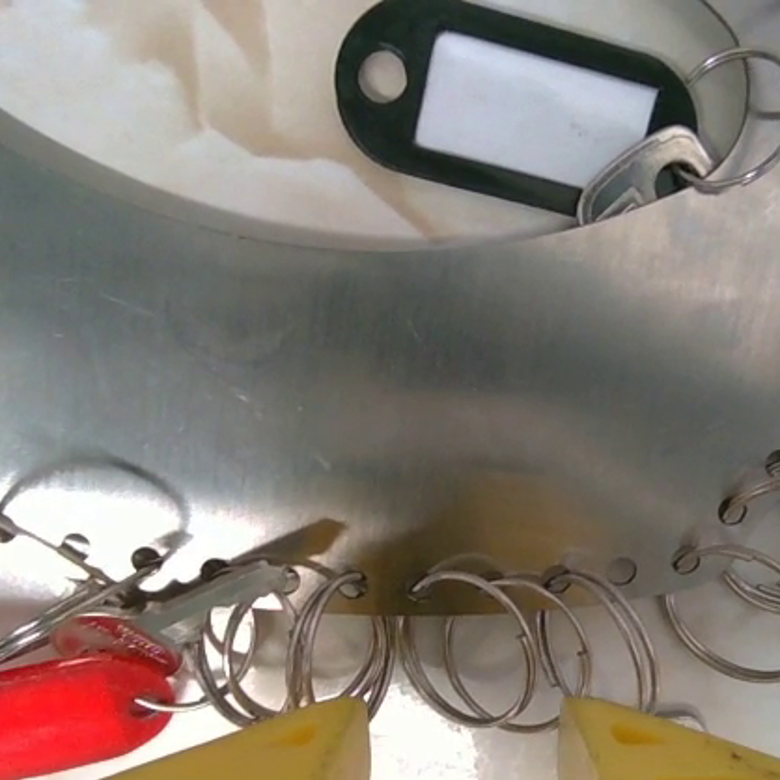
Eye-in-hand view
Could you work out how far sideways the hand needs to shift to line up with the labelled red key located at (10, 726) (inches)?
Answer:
2.5 in to the left, more or less.
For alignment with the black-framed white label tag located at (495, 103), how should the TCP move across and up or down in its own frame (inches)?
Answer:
Move 0.2 in to the right and 2.8 in up.
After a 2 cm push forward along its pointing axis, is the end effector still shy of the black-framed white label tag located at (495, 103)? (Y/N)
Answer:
Y
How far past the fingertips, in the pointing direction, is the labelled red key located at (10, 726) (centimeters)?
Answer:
About 0.6 cm, forward only.
